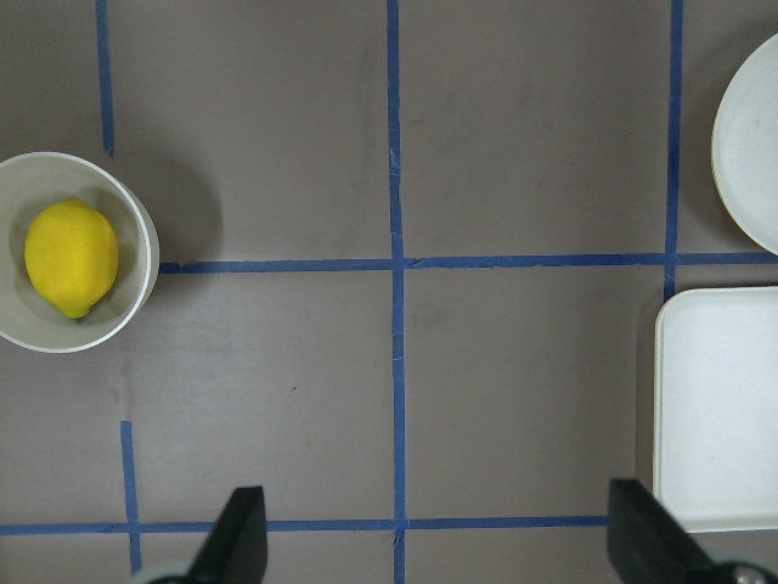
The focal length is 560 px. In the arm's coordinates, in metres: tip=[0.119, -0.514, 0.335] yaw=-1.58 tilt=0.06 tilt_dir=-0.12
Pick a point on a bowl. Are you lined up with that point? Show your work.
Bowl: at (37, 179)
Spot straight below the gripper: (406, 341)
Gap right in the image ≈ -0.289 m
Gap up in the image ≈ 0.140 m
Image right, in the arm's axes = (cos(yaw), sin(yaw)) = (cos(-1.58), sin(-1.58)) = (-0.009, -1.000)
Image up, in the arm's axes = (-sin(yaw), cos(yaw)) = (1.000, -0.009)
Move = gap right × image right + gap up × image up = -0.289 × (-0.009, -1.000) + 0.140 × (1.000, -0.009) = (0.143, 0.288) m
Goal = tip + move = (0.119, -0.514) + (0.143, 0.288) = (0.262, -0.226) m
Length of the move = √(0.143² + 0.288²) = 0.322 m
Lined up (within 0.02 m)? 0.322 ≥ 0.02, so no
